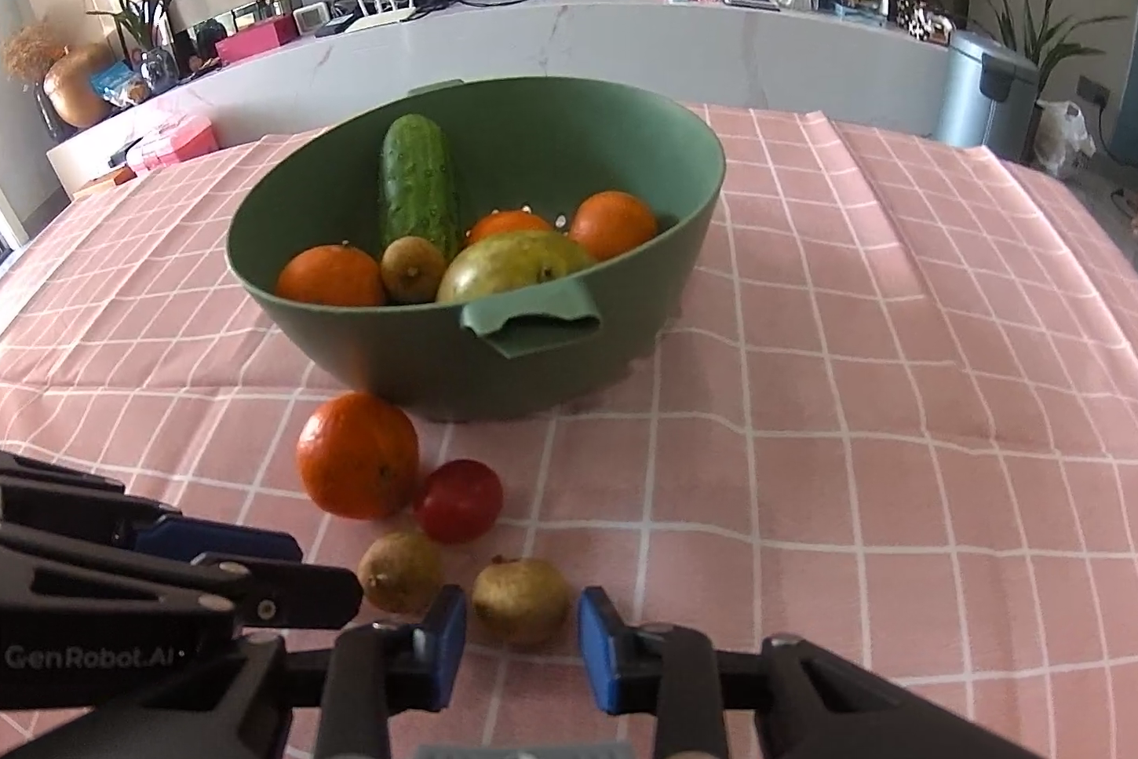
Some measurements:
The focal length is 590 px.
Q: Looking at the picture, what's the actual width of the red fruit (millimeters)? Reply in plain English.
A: I'd estimate 26 millimeters.
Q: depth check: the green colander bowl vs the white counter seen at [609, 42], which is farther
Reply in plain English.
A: Probably the white counter.
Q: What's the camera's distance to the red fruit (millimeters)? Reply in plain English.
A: It's roughly 182 millimeters from the lens.
